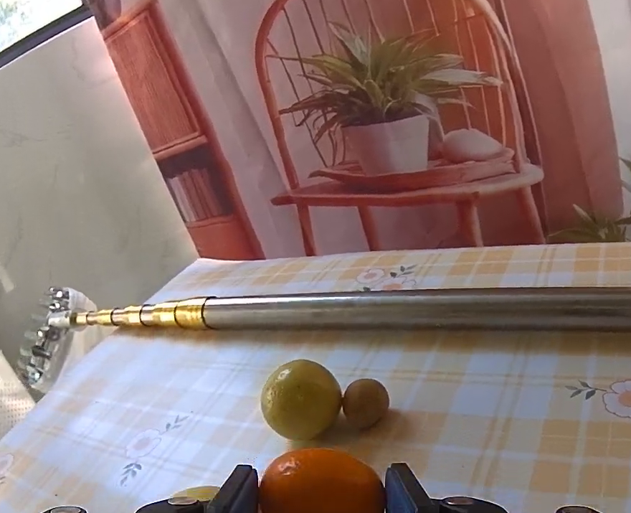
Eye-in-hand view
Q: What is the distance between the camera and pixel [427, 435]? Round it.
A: roughly 28 cm
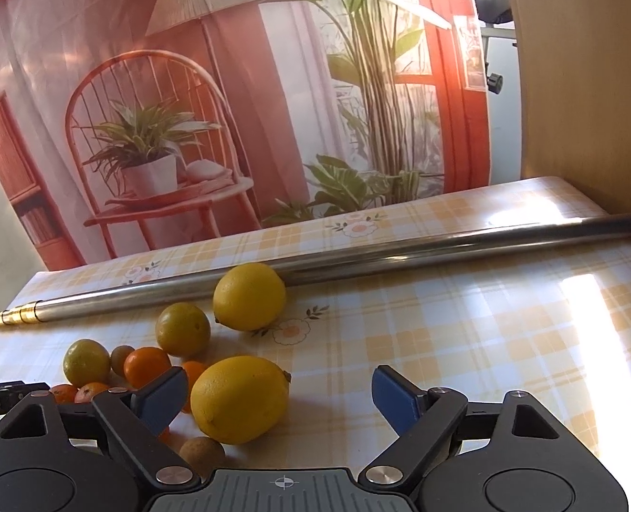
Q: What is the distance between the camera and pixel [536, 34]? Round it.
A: roughly 37 cm
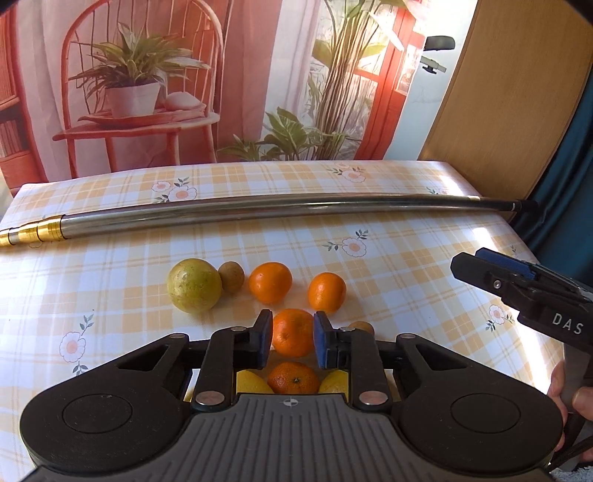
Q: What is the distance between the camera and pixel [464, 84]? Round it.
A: roughly 46 cm
